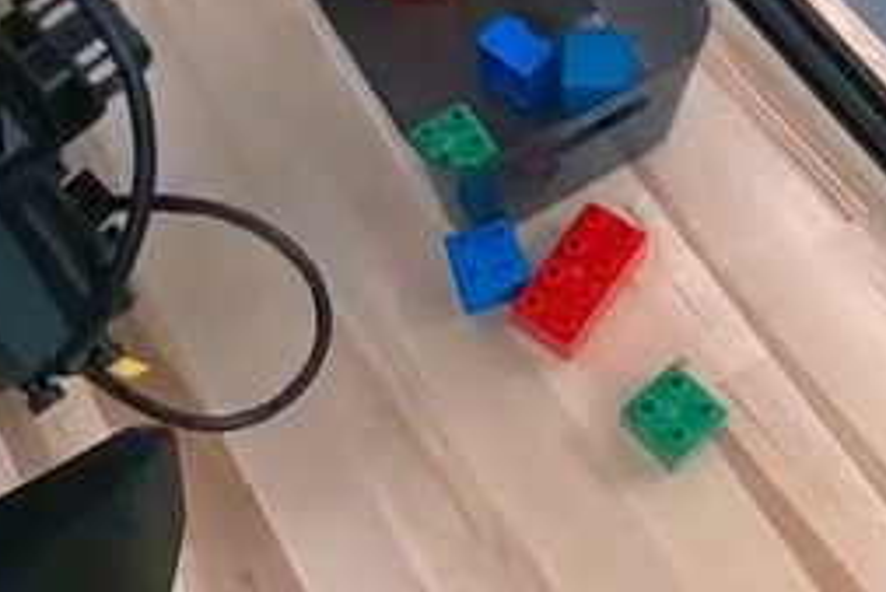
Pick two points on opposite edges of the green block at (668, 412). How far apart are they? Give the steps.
Actual size ~ 3.4 cm
Edge pixels: (644, 388), (703, 448)
Size in the image = sqrt((703 - 644)**2 + (448 - 388)**2) = 84 px
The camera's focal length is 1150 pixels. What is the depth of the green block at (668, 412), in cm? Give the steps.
Distance = focal length * actual size / size in the image = 1150 * 3.4 / 84 = 46.5 cm
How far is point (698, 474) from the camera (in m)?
0.479
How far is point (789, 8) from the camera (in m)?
0.553
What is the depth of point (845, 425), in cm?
48.1
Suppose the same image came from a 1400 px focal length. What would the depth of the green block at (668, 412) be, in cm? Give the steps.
Distance = focal length * actual size / size in the image = 1400 * 3.4 / 84 = 56.7 cm
